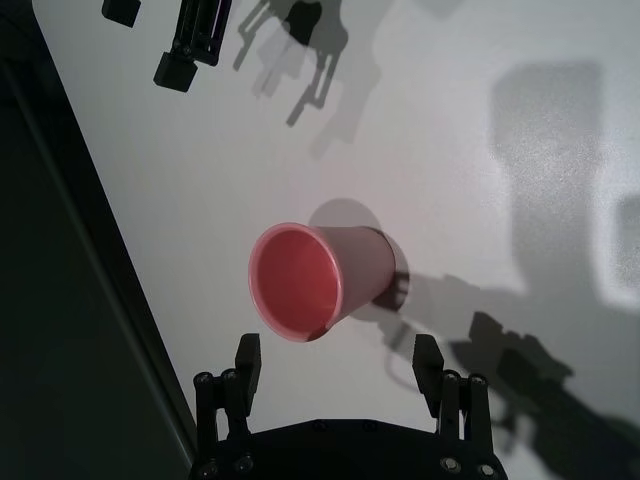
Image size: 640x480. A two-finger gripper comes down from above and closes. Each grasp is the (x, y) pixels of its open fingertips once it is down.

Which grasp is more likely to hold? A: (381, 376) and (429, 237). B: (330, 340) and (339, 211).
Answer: B

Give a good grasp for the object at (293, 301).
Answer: [[302, 205], [338, 345]]

